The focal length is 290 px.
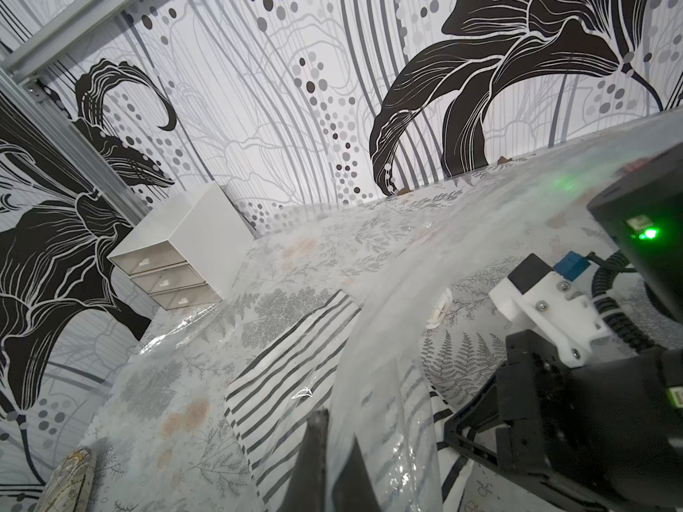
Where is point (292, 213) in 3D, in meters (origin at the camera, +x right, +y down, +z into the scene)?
(-0.108, -0.087, 0.623)

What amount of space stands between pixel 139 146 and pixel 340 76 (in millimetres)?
416

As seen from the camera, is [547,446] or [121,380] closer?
[547,446]

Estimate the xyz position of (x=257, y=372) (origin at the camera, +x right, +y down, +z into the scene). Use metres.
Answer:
(-0.114, 0.147, 0.382)

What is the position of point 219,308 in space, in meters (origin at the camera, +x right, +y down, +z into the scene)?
(-0.221, 0.089, 0.508)

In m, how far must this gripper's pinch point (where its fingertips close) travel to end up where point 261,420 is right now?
0.28

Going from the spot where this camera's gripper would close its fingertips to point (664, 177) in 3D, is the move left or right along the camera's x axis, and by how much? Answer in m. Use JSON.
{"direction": "right", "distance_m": 0.109}

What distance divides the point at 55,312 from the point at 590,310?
28.02 inches

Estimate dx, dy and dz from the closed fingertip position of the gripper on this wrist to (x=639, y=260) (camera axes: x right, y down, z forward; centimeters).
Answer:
(11.8, -4.9, 2.1)

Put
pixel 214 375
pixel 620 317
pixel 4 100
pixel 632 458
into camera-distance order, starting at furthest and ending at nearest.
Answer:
pixel 4 100
pixel 214 375
pixel 620 317
pixel 632 458

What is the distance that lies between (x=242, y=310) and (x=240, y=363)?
0.10m

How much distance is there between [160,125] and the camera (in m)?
0.53

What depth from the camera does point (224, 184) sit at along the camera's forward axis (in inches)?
23.64

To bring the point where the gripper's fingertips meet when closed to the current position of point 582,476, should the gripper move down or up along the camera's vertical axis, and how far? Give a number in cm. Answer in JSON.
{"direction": "down", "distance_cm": 4.1}

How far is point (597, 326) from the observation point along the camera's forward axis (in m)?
0.19

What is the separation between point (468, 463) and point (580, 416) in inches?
4.96

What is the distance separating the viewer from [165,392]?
0.42 meters

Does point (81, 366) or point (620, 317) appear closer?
point (620, 317)

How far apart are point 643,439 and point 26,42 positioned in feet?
2.56

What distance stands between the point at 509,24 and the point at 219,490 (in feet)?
2.17

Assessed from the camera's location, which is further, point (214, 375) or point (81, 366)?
point (81, 366)

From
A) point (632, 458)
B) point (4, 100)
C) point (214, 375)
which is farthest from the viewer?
point (4, 100)

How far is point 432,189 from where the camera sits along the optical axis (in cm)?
51.9

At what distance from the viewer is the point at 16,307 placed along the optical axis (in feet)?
1.39

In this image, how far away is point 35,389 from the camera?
426 mm

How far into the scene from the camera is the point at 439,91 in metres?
0.47

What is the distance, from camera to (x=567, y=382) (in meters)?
0.16
